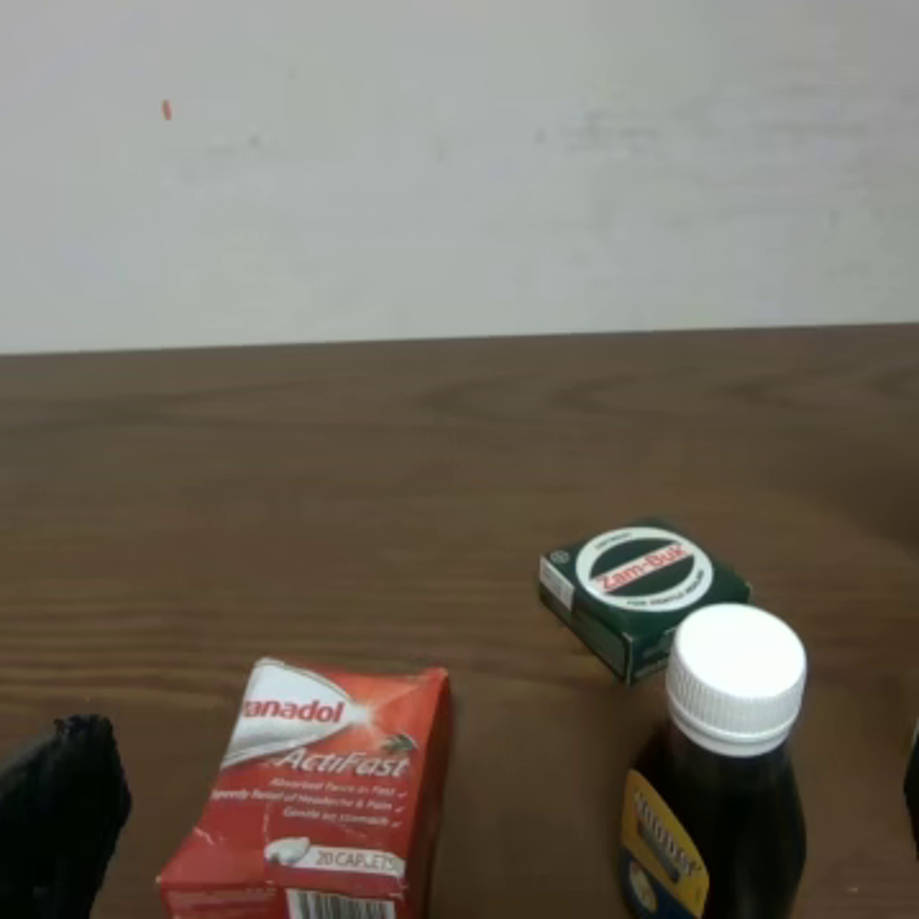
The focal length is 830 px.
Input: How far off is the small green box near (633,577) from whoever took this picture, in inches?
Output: Somewhere near 13.5 in.
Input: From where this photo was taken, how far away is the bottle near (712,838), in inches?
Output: It's 7.8 in away.
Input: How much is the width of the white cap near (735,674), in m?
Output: Approximately 0.028 m.
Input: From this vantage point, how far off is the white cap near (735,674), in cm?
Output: 18.1 cm.
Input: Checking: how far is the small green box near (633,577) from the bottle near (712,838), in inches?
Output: Roughly 6.0 in.
